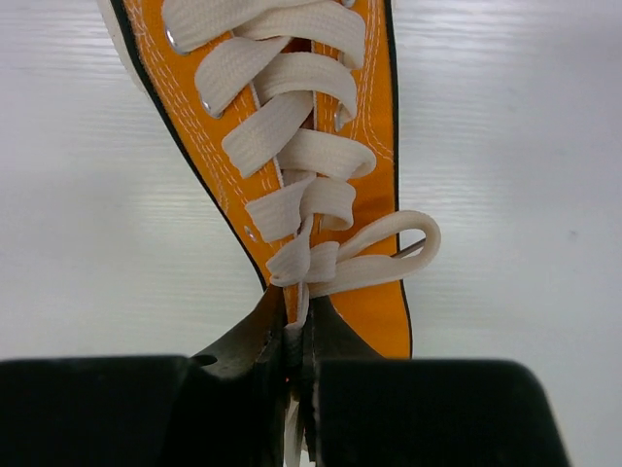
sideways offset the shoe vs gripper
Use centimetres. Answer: 0.3 centimeters to the left
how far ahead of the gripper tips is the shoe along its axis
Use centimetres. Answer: about 0.9 centimeters
